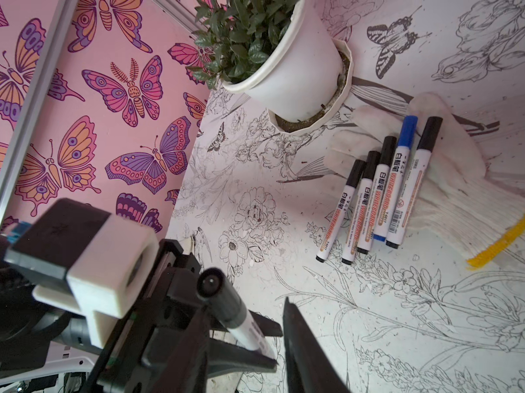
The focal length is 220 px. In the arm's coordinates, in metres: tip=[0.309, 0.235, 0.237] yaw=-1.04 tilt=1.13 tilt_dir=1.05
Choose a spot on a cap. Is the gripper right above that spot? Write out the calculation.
Cap: at (225, 298)
Going straight down, the gripper lands at: (400, 311)
Error right in the image ≈ -0.003 m
Error up in the image ≈ 0.007 m
Image right, in the arm's axes = (cos(yaw), sin(yaw)) = (cos(-1.04), sin(-1.04)) = (0.506, -0.862)
Image up, in the arm's axes = (-sin(yaw), cos(yaw)) = (0.862, 0.506)
Move = error right × image right + error up × image up = -0.003 × (0.506, -0.862) + 0.007 × (0.862, 0.506) = (0.005, 0.006) m
Target = tip + move = (0.309, 0.235) + (0.005, 0.006) = (0.314, 0.241) m
Distance to move = √(0.005² + 0.006²) = 0.008 m
Lined up (within 0.02 m)? 0.008 < 0.02, so yes
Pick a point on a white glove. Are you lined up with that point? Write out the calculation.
White glove: at (468, 203)
Going straight down, the gripper lands at: (400, 311)
Error right in the image ≈ 0.081 m
Error up in the image ≈ 0.088 m
Image right, in the arm's axes = (cos(yaw), sin(yaw)) = (cos(-1.04), sin(-1.04)) = (0.506, -0.862)
Image up, in the arm's axes = (-sin(yaw), cos(yaw)) = (0.862, 0.506)
Move = error right × image right + error up × image up = 0.081 × (0.506, -0.862) + 0.088 × (0.862, 0.506) = (0.117, -0.025) m
Target = tip + move = (0.309, 0.235) + (0.117, -0.025) = (0.426, 0.210) m
Distance to move = √(0.117² + (-0.025)²) = 0.120 m
Lined up (within 0.02 m)? 0.120 ≥ 0.02, so no
